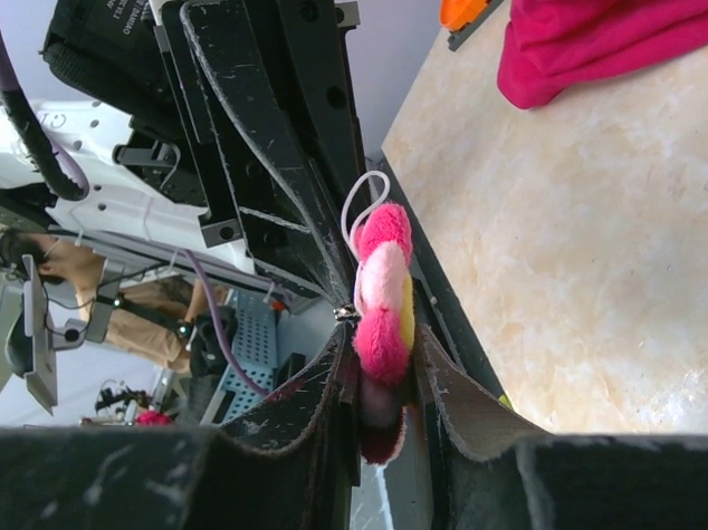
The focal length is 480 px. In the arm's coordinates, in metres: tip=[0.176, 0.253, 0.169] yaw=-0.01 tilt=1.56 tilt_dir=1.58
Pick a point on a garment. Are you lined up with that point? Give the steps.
Garment: at (582, 38)
Going straight down, the gripper lands at: (697, 431)
Offset right in the picture ≈ 0.044 m (measured in the arm's xy plane; from this camera angle, the point appears left of the landing spot)
Offset up in the picture ≈ 0.253 m
Picture right, in the arm's axes = (cos(yaw), sin(yaw)) = (cos(-0.01), sin(-0.01)) = (1.000, -0.010)
Picture up, in the arm's axes = (-sin(yaw), cos(yaw)) = (0.010, 1.000)
Move = offset right × picture right + offset up × picture up = 0.044 × (1.000, -0.010) + 0.253 × (0.010, 1.000) = (0.047, 0.253) m
New position = tip + move = (0.176, 0.253) + (0.047, 0.253) = (0.223, 0.506) m
Distance to move = √(0.047² + 0.253²) = 0.257 m
Lined up (within 0.02 m)? 0.257 ≥ 0.02, so no
